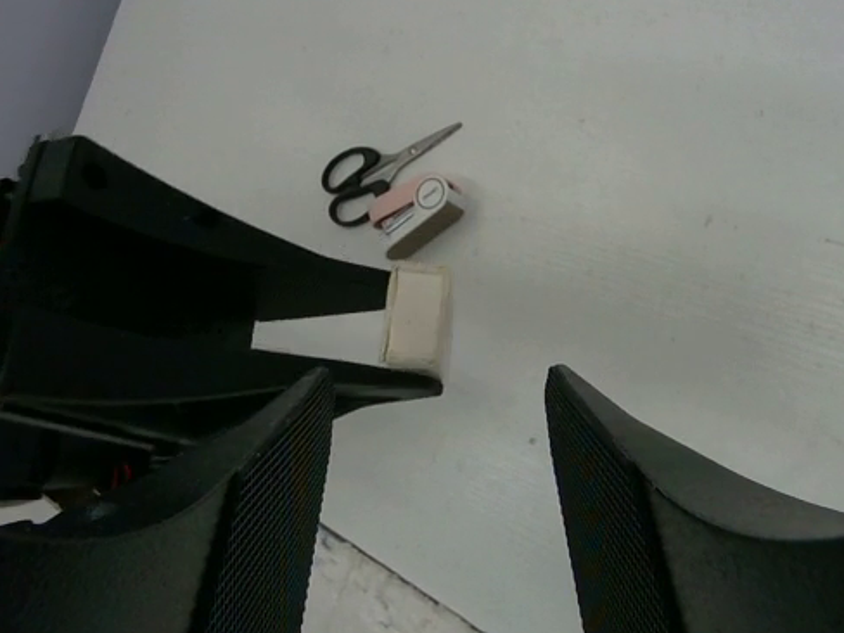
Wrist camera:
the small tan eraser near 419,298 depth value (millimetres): 198
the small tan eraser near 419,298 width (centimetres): 2
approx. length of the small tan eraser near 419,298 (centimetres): 3
